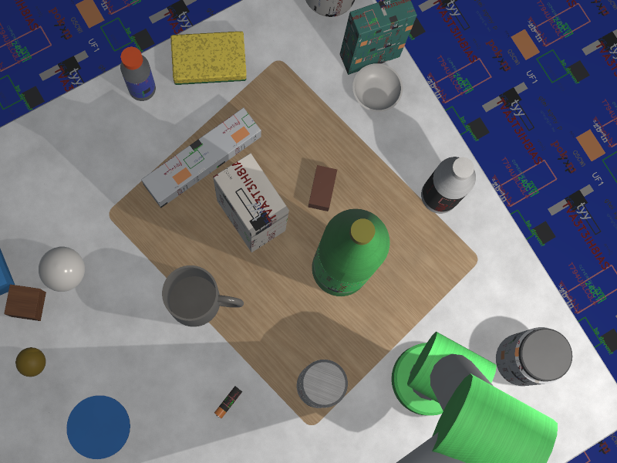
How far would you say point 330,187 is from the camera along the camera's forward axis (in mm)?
1484

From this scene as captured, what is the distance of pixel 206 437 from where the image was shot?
1431mm

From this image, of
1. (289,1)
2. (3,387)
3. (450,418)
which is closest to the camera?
(450,418)

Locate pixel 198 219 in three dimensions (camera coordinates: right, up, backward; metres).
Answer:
(-0.169, 0.018, -1.490)

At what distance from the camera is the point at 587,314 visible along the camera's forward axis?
241.0 centimetres

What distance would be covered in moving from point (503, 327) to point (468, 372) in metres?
0.415

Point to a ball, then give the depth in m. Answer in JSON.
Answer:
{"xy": [30, 362], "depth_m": 1.395}

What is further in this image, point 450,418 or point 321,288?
point 321,288

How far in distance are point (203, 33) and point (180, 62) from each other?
0.060 m

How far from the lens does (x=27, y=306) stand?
140.8cm

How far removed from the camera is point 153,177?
146.0 cm

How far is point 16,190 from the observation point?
4.865 ft

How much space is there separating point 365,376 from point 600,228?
120.8cm

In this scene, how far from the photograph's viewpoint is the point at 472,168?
1.349 metres

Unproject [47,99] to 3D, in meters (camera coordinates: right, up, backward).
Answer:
(-0.656, 0.332, -2.434)

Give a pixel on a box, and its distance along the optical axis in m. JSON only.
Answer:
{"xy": [376, 33], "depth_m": 1.405}

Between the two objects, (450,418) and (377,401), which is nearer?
(450,418)

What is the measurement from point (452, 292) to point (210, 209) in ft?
1.295

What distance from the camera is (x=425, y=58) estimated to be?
2511 mm
